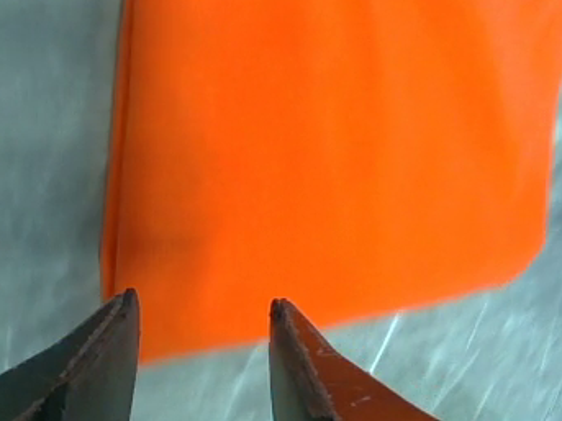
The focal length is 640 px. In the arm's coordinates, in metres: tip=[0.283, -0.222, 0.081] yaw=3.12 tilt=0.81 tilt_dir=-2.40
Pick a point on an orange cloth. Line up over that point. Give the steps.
Orange cloth: pixel (353, 10)
Going straight down, the gripper lands at: (82, 230)
Gap right in the picture ~ 0.093 m
Gap up in the picture ~ 0.065 m
Picture right, in the arm's axes = (cos(yaw), sin(yaw)) = (cos(3.12), sin(3.12)) = (-1.000, 0.022)
Picture up, in the arm's axes = (-sin(yaw), cos(yaw)) = (-0.022, -1.000)
Move = gap right * picture right + gap up * picture up = 0.093 * (-1.000, 0.022) + 0.065 * (-0.022, -1.000) = (-0.094, -0.063) m
New position = tip + move = (0.283, -0.222) + (-0.094, -0.063) = (0.189, -0.285) m
Length of the move = sqrt((-0.094)**2 + (-0.063)**2) = 0.113 m
Lined up before the move (within 0.02 m)? 0.113 >= 0.02, so no
